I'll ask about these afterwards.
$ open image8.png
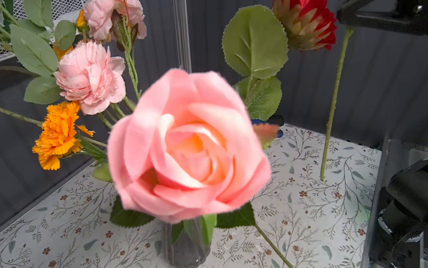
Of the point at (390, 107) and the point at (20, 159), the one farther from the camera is the point at (390, 107).
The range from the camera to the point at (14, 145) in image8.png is 49 cm.
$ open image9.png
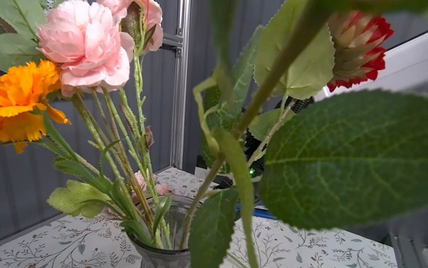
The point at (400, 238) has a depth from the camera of 64 cm.
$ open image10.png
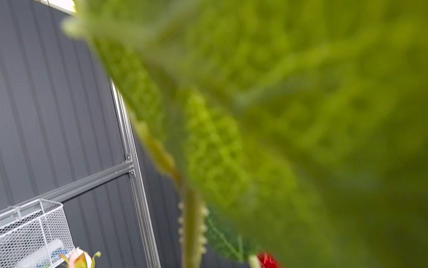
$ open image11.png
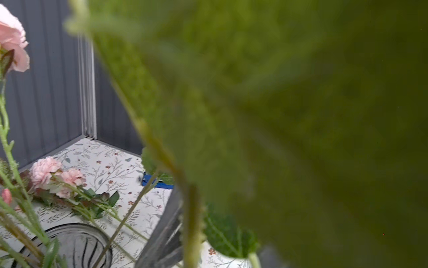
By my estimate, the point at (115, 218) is 50 cm from the camera.
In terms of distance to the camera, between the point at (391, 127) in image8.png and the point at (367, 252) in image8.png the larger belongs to the point at (391, 127) in image8.png.
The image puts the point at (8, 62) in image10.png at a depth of 47 cm.
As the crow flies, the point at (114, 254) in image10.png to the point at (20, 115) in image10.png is 50 cm.
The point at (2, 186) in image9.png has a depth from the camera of 43 cm.
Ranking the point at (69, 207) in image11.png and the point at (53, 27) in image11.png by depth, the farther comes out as the point at (53, 27) in image11.png.
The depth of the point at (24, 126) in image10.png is 48 cm.
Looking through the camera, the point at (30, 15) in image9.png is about 18 cm away.
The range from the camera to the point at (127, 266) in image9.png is 41 cm.
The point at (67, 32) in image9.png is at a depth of 15 cm.
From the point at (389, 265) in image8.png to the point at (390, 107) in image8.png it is 42 cm.
